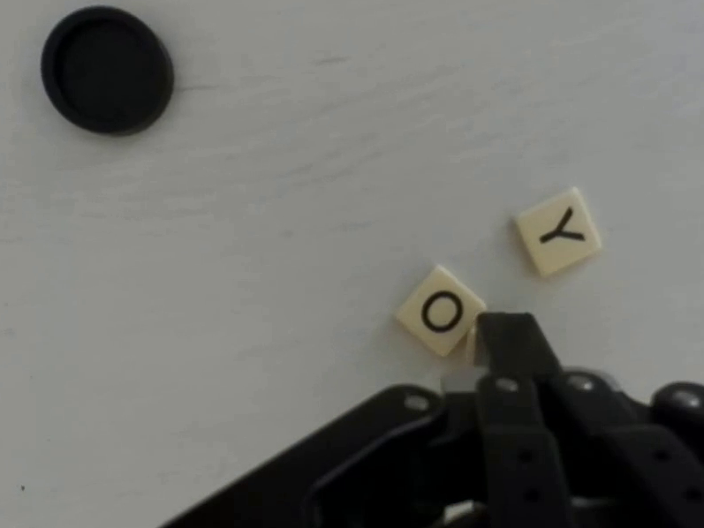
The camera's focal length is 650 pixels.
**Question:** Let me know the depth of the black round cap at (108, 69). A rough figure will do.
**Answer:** 17 cm

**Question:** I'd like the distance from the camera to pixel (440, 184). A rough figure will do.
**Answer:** 18 cm

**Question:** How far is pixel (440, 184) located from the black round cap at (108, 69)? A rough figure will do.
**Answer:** 9 cm

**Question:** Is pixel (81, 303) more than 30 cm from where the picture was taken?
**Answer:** No

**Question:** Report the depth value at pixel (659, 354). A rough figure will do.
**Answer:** 18 cm

